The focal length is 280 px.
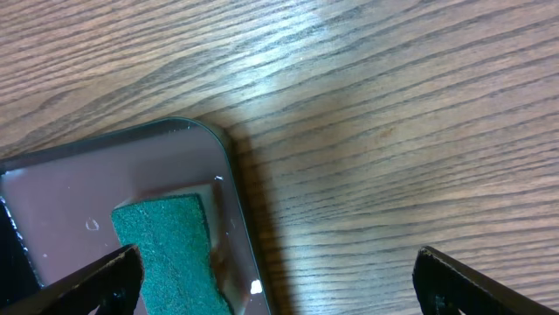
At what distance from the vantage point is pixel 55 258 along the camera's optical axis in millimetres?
204

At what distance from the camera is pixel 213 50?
0.166 metres

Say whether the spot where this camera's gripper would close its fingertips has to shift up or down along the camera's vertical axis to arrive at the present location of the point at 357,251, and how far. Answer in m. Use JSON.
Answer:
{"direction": "down", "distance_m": 0.028}

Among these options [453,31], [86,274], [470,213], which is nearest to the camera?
[86,274]

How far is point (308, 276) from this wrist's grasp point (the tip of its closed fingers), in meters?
0.113

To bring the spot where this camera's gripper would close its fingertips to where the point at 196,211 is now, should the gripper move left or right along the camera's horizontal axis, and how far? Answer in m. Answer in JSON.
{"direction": "left", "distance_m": 0.044}

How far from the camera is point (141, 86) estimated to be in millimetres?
174

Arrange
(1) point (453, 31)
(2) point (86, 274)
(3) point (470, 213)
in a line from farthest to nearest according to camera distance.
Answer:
1. (3) point (470, 213)
2. (1) point (453, 31)
3. (2) point (86, 274)

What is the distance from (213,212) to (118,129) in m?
0.082

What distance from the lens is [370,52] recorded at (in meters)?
0.159

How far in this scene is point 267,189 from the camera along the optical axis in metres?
0.183

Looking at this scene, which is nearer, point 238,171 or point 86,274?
point 86,274

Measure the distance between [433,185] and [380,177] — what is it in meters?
0.033

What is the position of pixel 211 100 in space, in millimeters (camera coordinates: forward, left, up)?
(173, 40, 34)

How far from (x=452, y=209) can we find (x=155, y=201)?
17.8cm

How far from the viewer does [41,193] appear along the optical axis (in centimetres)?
19.3

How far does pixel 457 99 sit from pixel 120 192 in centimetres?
21.7

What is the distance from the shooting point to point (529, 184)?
16.9cm

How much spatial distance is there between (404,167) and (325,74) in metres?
0.074

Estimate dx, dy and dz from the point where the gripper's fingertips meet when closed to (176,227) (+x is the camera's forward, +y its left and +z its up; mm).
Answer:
(64, 56, -5)

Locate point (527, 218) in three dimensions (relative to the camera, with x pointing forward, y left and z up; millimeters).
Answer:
(174, -155, -38)

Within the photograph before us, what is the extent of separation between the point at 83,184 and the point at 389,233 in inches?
8.08

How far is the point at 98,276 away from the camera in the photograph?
0.073 m

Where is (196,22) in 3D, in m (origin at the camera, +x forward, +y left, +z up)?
(0.163, 0.046, 0.077)

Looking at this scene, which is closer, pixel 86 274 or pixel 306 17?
pixel 86 274

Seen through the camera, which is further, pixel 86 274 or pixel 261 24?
pixel 261 24

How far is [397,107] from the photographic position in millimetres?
165
